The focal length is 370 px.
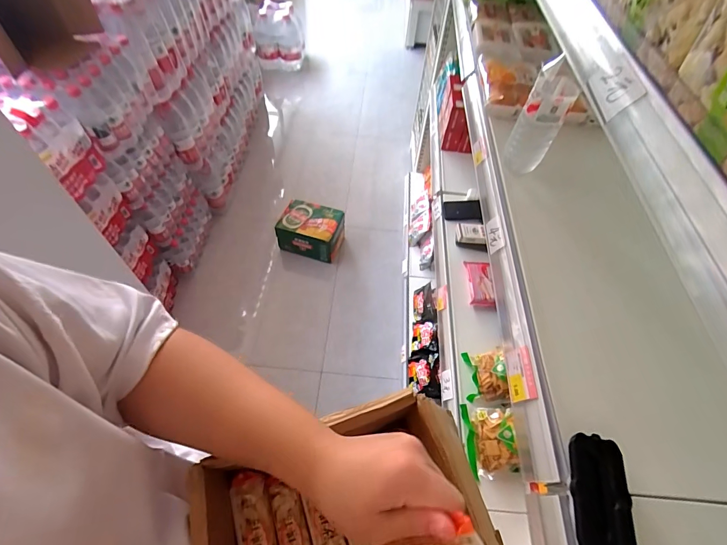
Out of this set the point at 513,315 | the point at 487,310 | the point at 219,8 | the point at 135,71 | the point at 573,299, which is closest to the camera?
the point at 513,315

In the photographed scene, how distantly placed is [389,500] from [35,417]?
23.4 centimetres

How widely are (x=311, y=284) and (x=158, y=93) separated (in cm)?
105.6

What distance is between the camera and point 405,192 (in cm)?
198.1

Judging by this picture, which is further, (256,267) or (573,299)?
(256,267)

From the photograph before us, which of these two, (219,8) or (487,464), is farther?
(219,8)

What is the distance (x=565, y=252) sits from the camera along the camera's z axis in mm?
644

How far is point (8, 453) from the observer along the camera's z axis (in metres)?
0.21

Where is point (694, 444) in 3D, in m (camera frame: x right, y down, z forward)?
(0.435, 0.226, 0.486)

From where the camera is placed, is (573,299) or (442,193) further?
(442,193)

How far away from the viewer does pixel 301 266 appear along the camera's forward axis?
1.99m

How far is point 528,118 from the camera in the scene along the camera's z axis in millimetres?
608

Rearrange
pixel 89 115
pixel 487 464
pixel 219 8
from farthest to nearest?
1. pixel 219 8
2. pixel 89 115
3. pixel 487 464

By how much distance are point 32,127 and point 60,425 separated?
0.97 metres

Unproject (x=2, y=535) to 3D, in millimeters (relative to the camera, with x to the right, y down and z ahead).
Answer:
(-183, 133, 188)

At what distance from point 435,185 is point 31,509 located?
1204 mm

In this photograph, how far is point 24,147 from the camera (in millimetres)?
780

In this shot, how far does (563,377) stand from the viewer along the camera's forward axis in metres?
0.65

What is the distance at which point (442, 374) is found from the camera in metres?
0.90

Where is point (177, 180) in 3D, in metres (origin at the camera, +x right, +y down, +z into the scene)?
(-0.782, -0.388, 1.561)

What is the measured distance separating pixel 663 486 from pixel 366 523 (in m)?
0.46

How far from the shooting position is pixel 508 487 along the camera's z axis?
72.6cm

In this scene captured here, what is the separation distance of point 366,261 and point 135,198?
1.05m
